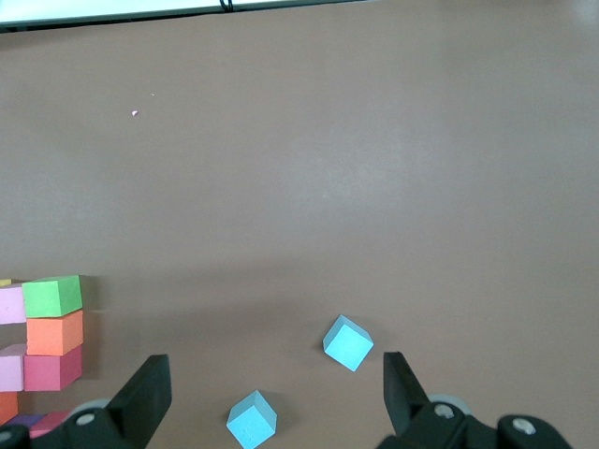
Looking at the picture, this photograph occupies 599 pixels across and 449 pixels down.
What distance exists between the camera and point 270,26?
24.94 inches

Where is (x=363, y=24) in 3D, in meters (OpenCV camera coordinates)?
(0.109, -0.355, 0.633)

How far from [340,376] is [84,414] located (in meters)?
0.61

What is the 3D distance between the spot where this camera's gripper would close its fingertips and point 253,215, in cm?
49.6

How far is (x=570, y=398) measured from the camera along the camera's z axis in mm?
660

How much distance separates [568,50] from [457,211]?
0.34 meters

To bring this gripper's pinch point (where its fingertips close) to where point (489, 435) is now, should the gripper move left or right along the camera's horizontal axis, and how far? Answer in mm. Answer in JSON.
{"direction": "right", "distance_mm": 63}

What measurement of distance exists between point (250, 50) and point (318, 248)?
1.217ft

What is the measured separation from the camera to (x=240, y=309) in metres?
0.65

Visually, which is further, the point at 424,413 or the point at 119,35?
the point at 119,35

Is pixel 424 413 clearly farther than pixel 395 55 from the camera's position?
No

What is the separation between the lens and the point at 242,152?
64.3cm

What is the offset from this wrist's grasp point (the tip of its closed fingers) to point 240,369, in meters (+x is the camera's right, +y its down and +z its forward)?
(-0.102, 0.201, 0.495)

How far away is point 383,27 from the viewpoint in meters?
0.63

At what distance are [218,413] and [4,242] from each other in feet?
1.64

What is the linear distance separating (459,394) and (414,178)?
40.5cm

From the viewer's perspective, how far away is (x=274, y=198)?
646mm

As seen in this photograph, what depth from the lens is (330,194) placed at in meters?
0.65

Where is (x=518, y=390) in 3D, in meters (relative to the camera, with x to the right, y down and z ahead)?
(0.398, 0.303, 0.660)

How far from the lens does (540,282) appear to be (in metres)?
0.65

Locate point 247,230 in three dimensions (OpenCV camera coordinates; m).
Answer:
(-0.097, 0.008, 0.648)

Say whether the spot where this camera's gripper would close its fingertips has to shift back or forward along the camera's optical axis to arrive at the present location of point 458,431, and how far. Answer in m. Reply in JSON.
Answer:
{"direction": "back", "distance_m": 0.068}

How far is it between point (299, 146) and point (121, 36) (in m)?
0.37

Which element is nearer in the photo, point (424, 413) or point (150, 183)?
point (424, 413)

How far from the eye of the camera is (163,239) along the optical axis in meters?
0.65
